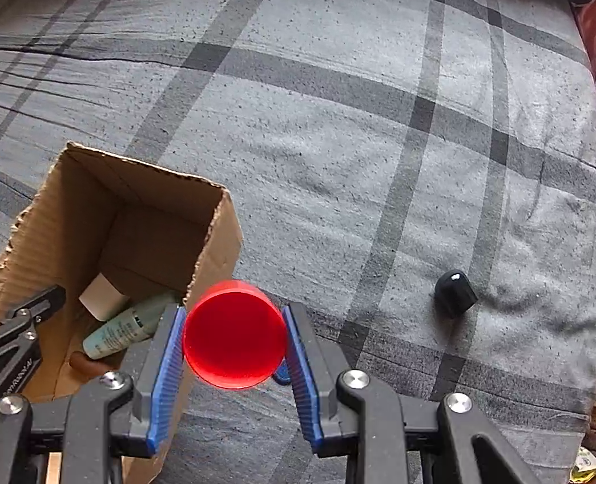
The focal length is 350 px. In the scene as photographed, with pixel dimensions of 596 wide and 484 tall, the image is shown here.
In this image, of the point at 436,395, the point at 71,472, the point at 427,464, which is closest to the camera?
the point at 71,472

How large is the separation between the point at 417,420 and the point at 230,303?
0.230 ft

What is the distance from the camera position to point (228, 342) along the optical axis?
0.383 ft

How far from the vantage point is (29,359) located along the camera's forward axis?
13.5 centimetres

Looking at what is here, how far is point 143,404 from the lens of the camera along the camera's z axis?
0.228 feet

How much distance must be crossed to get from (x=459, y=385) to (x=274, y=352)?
26.8 centimetres

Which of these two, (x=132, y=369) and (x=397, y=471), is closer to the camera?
(x=397, y=471)

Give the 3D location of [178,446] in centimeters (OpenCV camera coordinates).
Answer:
(-10.1, 19.4, 27.3)

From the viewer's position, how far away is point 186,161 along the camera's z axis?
363mm

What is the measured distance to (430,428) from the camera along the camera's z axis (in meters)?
0.072

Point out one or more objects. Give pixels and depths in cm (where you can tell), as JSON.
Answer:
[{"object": "black cap", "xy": [455, 285]}, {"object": "red cup", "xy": [234, 334], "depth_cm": 11.7}, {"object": "open cardboard box", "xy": [210, 247]}]

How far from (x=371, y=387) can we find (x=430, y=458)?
1.03 inches

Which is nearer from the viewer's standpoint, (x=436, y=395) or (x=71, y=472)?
(x=71, y=472)

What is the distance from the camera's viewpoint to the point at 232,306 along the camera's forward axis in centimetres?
11.6

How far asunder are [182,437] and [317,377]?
264 millimetres

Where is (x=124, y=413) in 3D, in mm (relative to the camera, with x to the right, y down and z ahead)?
(-37, 40, 66)

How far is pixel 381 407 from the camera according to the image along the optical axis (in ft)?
0.238

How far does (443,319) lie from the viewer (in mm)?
317
